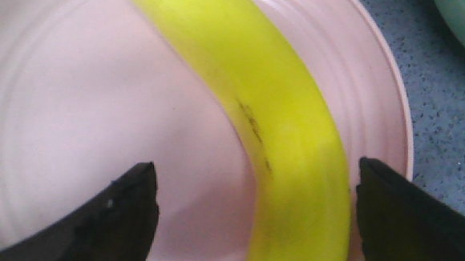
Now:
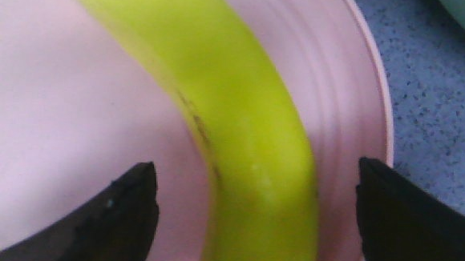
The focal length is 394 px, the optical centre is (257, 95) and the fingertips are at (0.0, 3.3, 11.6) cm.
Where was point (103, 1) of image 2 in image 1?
[177, 21]
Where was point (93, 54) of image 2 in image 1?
[159, 66]
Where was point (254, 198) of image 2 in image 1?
[299, 191]
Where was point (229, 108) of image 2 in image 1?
[280, 112]
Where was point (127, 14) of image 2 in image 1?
[197, 33]
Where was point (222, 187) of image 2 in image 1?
[273, 180]
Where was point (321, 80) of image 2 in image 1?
[350, 97]
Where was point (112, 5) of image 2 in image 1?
[184, 25]
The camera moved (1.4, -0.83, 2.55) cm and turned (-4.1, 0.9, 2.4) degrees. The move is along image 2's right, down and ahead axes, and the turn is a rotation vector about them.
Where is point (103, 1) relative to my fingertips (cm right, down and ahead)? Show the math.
In image 1: (177, 21)
Lens distortion: small
With the camera's turn undone = (177, 21) rotated by (4.1, -0.9, -2.4) degrees = (166, -5)
Disparity in x = 166 - 103 = 63 px
Pixels from centre = 166 - 257 = -91 px
Depth = (focal length * move right - pixels from centre * move ahead) / disparity = (394 * 1.4 - (-91) * 2.55) / 63 = (551.6 - (-232.05)) / 63 = 783.65 / 63 = 12.4 cm
Right of the camera = (x - centre x) * depth / focal length = (103 - 257) * 12.4 / 394 = -4.8 cm
Down from the camera = (y - centre y) * depth / focal length = (1 - 95) * 12.4 / 394 = -3.0 cm
Offset = (right, down, depth) - fingertips = (-4.8, -3.0, 12.4) - (0.0, 3.3, 11.6) = (-4.8, -6.3, 0.8) cm
Between the fingers? no
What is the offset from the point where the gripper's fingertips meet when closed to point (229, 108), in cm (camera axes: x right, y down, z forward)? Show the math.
In image 1: (280, 112)
Lens distortion: small
With the camera's turn undone = (280, 112) rotated by (4.1, -0.9, -2.4) degrees = (274, 83)
Disparity in x = 274 - 229 = 45 px
Pixels from centre = 274 - 257 = 17 px
Depth = (focal length * move right - pixels from centre * move ahead) / disparity = (394 * 1.4 - 17 * 2.55) / 45 = (551.6 - 43.35) / 45 = 508.25 / 45 = 11.3 cm
Right of the camera = (x - centre x) * depth / focal length = (229 - 257) * 11.3 / 394 = -0.8 cm
Down from the camera = (y - centre y) * depth / focal length = (108 - 95) * 11.3 / 394 = 0.4 cm
Offset = (right, down, depth) - fingertips = (-0.8, 0.4, 11.3) - (0.0, 3.3, 11.6) = (-0.8, -2.9, -0.3) cm
Between the fingers? no
